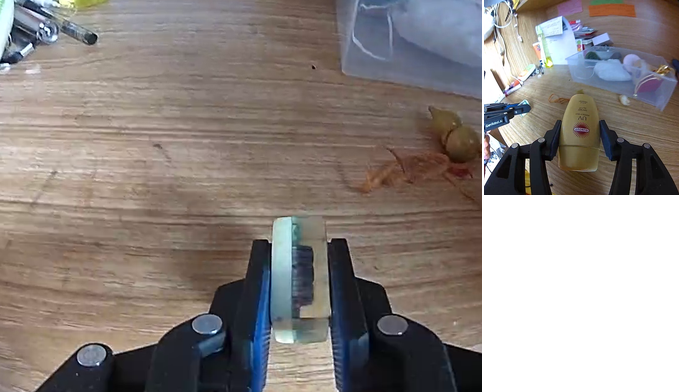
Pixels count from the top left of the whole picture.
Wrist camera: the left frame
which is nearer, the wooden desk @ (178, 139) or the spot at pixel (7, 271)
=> The spot at pixel (7, 271)
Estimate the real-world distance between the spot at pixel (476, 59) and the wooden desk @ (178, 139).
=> 18.2 cm
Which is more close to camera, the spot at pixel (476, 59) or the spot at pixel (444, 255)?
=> The spot at pixel (444, 255)
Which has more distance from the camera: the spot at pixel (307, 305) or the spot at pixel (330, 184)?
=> The spot at pixel (330, 184)
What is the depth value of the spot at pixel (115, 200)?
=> 16.0 cm
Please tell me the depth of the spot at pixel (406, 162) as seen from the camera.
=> 18.0 cm
